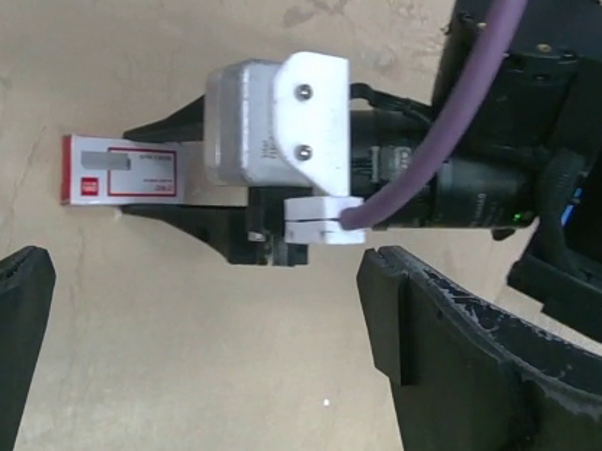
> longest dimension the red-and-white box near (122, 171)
It measures roughly 6.9 cm.
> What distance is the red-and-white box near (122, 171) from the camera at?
Estimated at 34.2 cm.
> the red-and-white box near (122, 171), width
3.4 cm wide.
